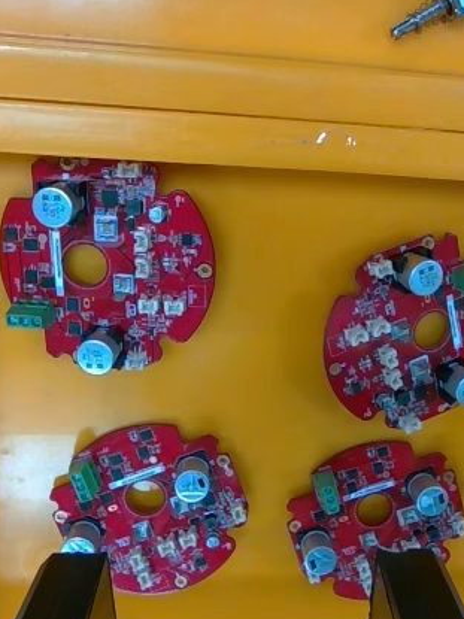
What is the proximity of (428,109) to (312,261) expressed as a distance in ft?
0.31

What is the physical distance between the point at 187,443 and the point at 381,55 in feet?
0.64

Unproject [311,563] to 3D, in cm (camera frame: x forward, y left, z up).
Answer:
(29.7, -4.0, -12.8)

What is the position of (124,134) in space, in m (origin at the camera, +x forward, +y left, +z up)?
(0.174, 0.032, 0.052)

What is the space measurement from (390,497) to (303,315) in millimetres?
113

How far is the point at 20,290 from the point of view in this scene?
0.25 meters

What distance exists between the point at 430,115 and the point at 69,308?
16.1cm

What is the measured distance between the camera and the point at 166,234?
0.24 meters

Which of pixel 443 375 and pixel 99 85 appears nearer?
pixel 99 85

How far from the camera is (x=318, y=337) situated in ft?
0.90

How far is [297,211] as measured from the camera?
0.25 metres

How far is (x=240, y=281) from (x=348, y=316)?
0.05m

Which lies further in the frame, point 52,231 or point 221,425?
point 221,425

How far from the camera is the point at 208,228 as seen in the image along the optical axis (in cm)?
25.1

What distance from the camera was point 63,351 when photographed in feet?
0.85

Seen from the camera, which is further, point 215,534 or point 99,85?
point 215,534

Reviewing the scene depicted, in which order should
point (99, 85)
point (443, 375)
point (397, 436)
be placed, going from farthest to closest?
point (397, 436) > point (443, 375) > point (99, 85)

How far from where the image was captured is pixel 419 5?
22.7 cm

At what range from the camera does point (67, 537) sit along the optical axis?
285 millimetres

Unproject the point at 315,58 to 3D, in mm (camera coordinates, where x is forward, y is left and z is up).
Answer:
(230, -33, 100)

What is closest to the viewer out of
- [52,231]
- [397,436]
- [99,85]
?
[99,85]

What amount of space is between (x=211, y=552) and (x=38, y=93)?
230 millimetres

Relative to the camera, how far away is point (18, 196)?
242mm
